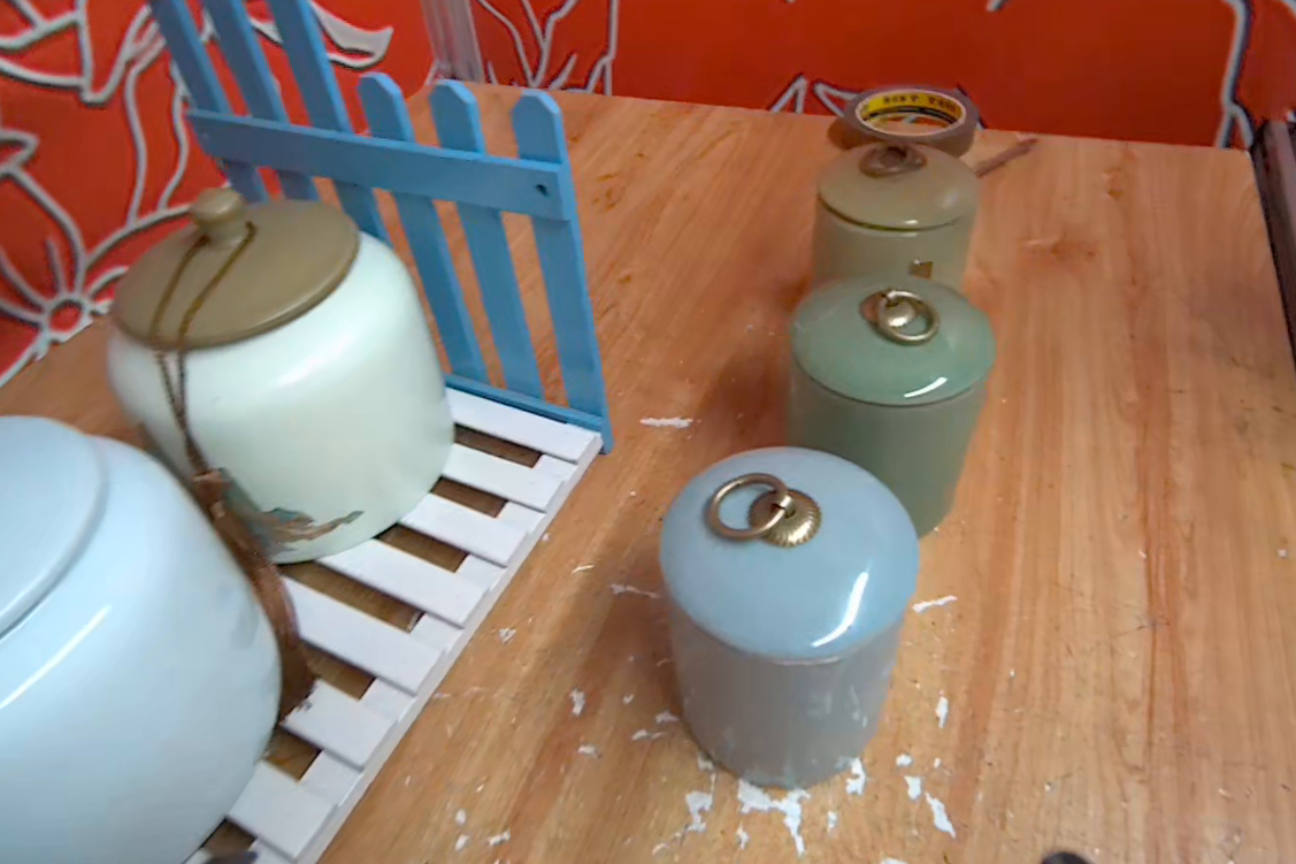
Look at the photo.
Q: How long is the blue-grey canister at pixel column 785, row 542 in reality? (in cm)
A: 10.8 cm
Q: how wide the blue-grey canister at pixel column 785, row 542 is? (in cm)
A: 6.9 cm
Q: How far off is the blue-grey canister at pixel column 785, row 542 from whoever took this picture? (in cm)
A: 23.0 cm
Q: What's the distance to the large cream canister at pixel column 271, row 350 from the camera position? (in cm)
A: 29.1 cm
